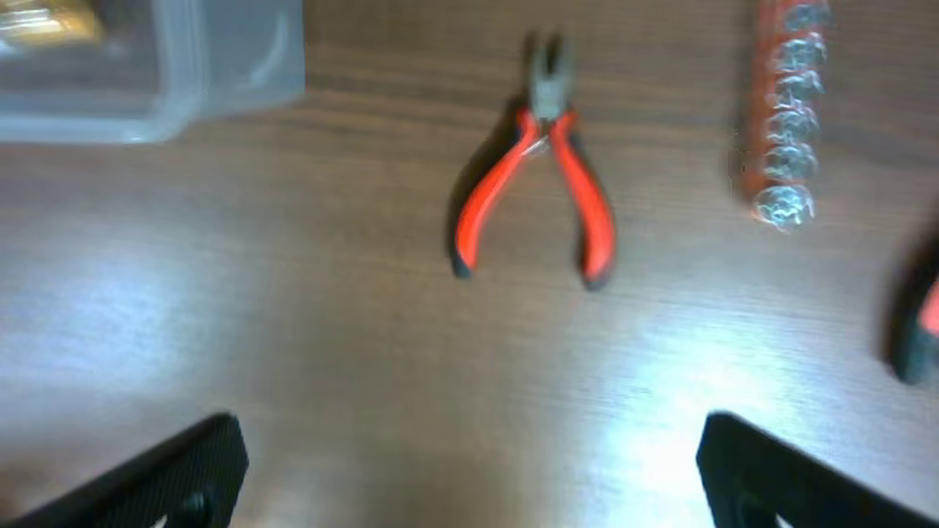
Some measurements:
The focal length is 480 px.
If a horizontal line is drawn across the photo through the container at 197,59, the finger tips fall below it.
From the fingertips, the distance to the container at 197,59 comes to 126 mm.
